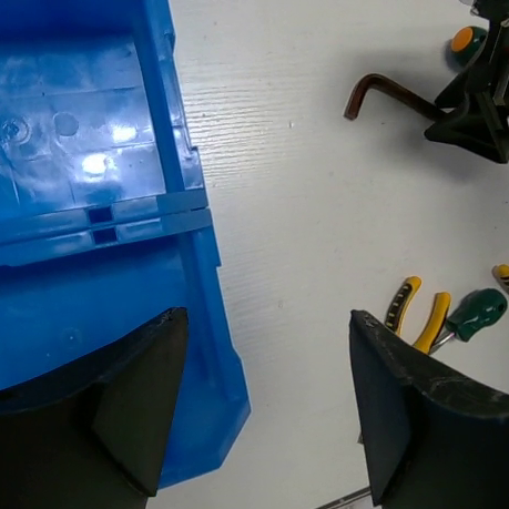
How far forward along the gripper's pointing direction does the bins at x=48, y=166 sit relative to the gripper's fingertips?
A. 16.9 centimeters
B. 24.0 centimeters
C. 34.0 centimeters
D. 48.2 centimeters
A
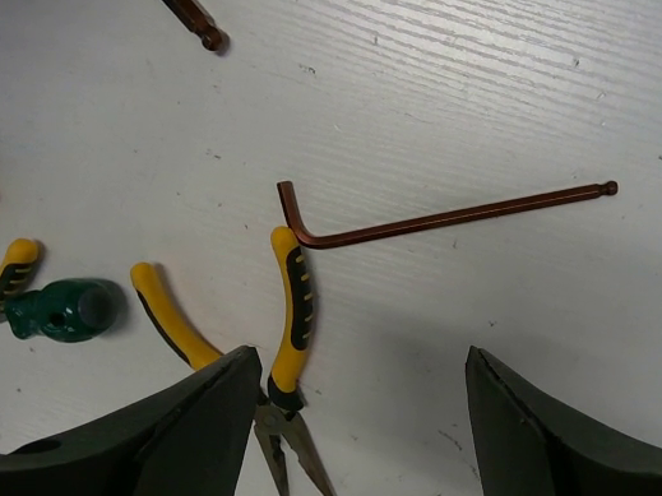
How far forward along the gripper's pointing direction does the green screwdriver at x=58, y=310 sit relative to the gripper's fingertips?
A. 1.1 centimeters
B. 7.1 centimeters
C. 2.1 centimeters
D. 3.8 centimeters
B
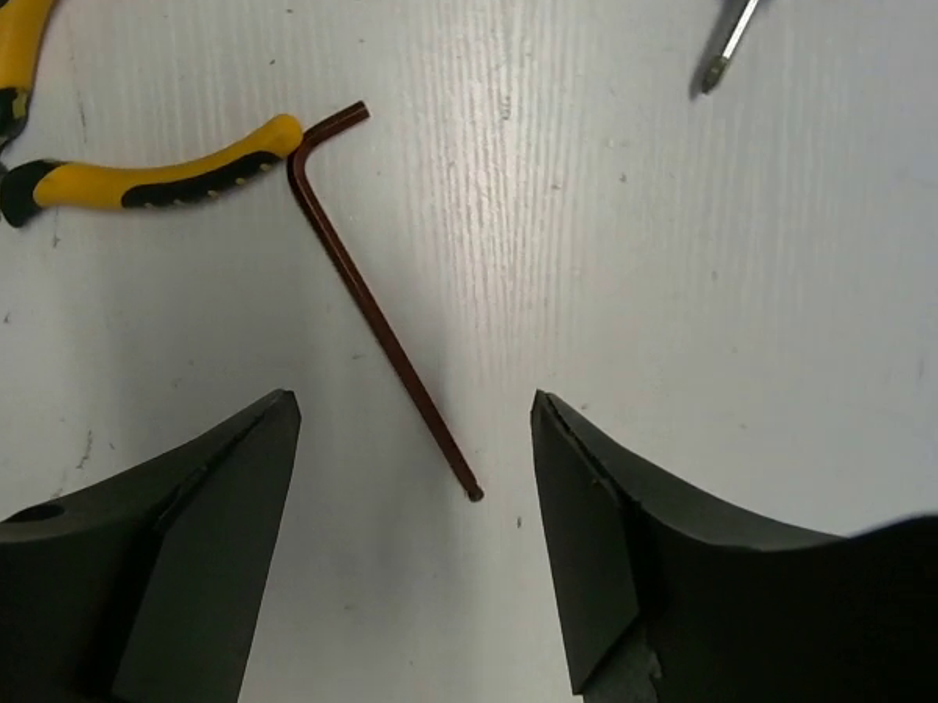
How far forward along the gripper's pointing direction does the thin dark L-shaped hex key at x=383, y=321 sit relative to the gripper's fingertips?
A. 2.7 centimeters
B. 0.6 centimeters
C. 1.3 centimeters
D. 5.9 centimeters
D
